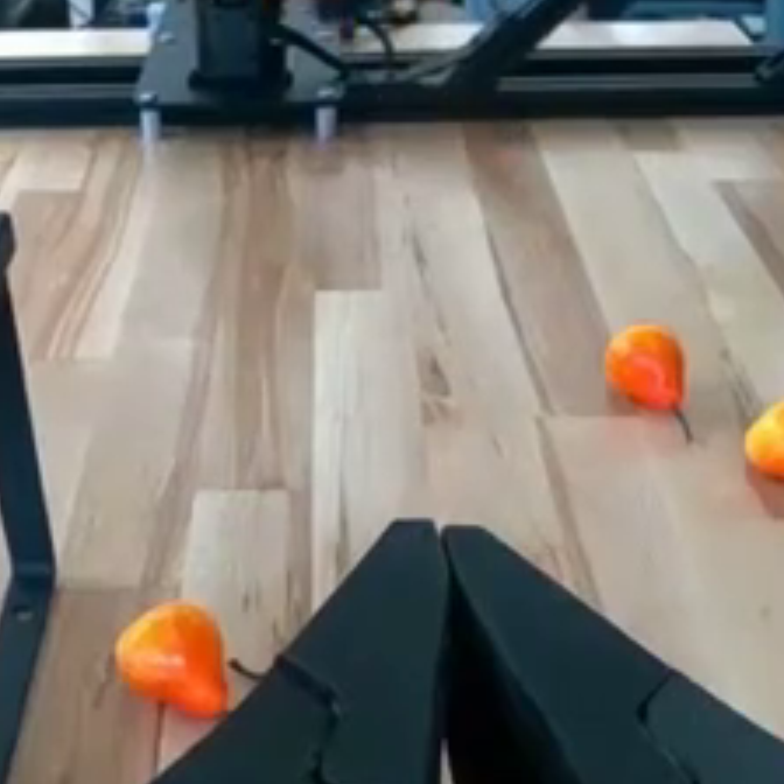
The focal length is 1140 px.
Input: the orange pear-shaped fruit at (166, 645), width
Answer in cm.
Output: The breadth of the orange pear-shaped fruit at (166, 645) is about 3.0 cm.
